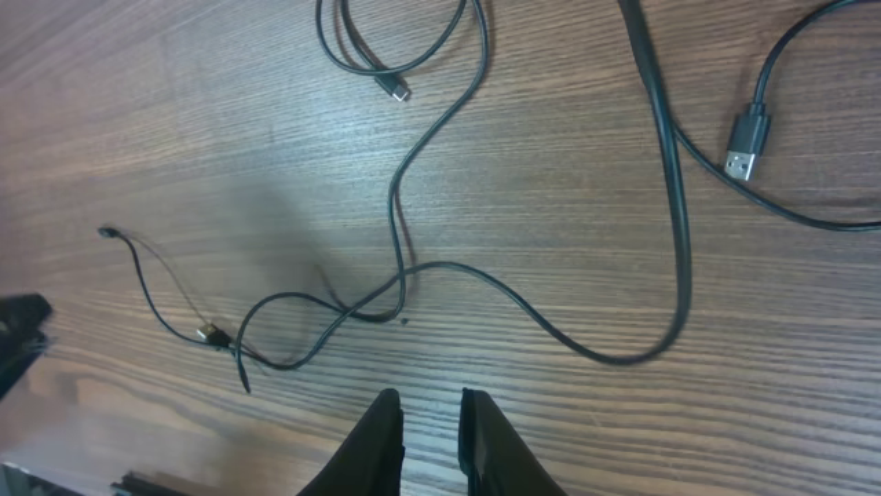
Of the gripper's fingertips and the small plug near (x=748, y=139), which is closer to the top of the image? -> the small plug near (x=748, y=139)
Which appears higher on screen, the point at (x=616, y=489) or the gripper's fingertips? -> the gripper's fingertips
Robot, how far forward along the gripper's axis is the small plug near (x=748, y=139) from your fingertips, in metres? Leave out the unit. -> 0.136
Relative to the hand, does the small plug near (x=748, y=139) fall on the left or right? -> right
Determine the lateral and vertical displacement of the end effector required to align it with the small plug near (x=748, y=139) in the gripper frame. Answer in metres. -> 0.144 to the right, then 0.031 up
